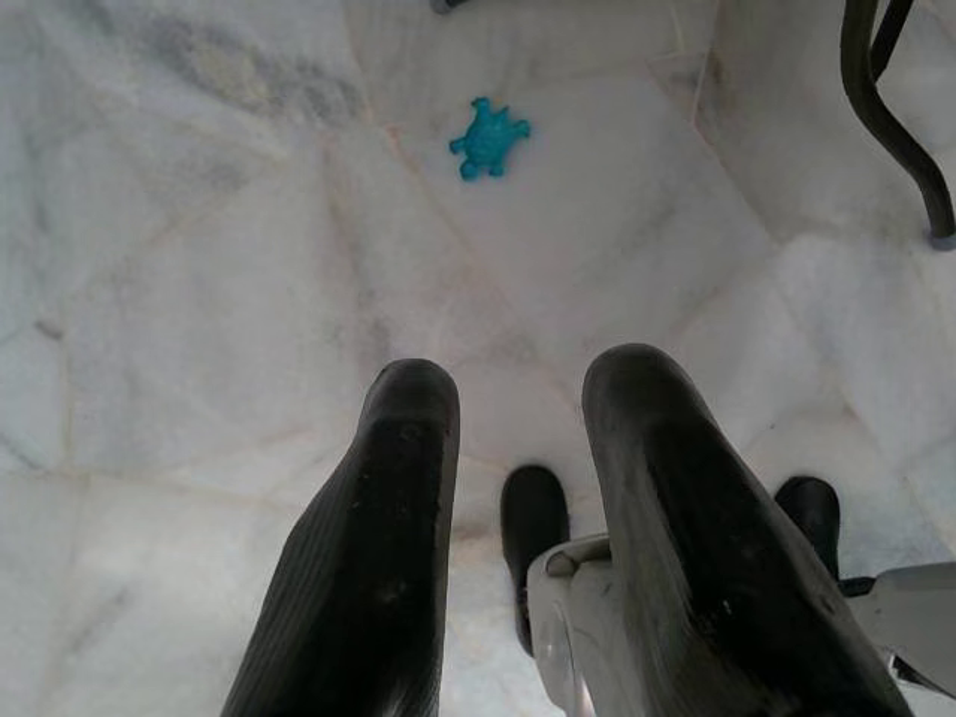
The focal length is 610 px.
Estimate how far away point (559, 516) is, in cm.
63.5
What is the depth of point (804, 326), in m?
0.674
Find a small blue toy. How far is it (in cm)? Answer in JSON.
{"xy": [490, 138], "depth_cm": 67.3}
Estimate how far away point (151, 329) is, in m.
0.677
